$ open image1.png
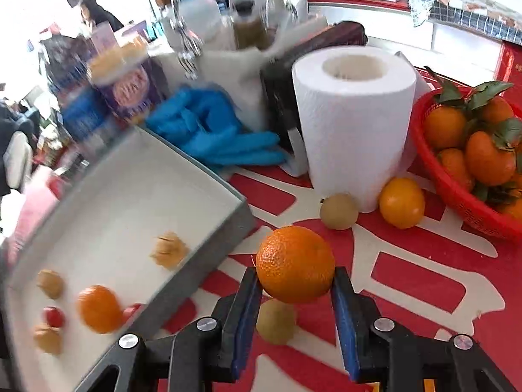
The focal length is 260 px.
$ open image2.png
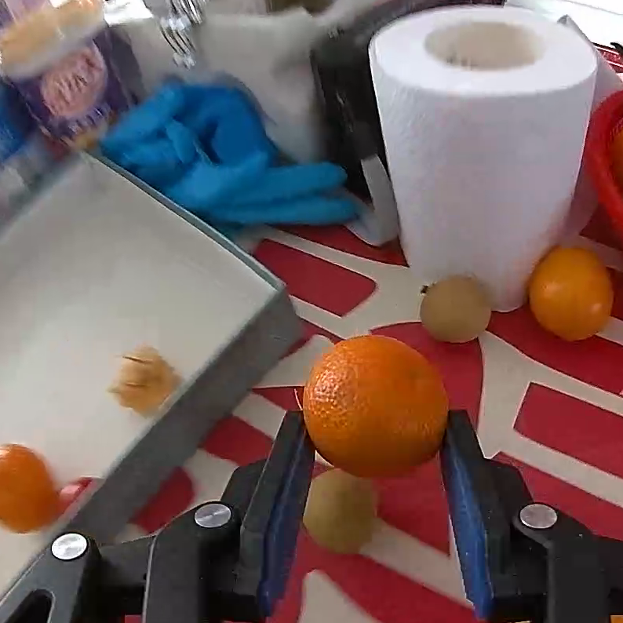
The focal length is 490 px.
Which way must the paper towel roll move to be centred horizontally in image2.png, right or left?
left

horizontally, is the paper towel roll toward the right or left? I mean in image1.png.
right

